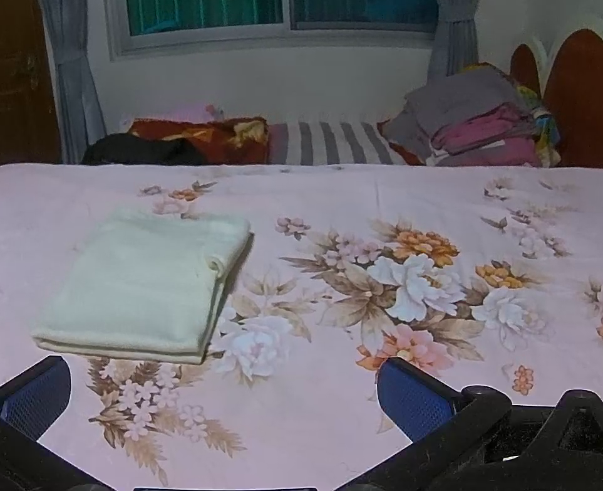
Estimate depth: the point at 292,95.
about 2.19 m
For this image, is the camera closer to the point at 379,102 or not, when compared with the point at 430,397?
no
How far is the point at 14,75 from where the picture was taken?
about 1.97 m
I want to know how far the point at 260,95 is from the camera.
about 2.19 m
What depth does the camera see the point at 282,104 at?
about 2.21 m
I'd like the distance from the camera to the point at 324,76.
about 2.16 m
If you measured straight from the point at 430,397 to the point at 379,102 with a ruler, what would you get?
about 2.26 m
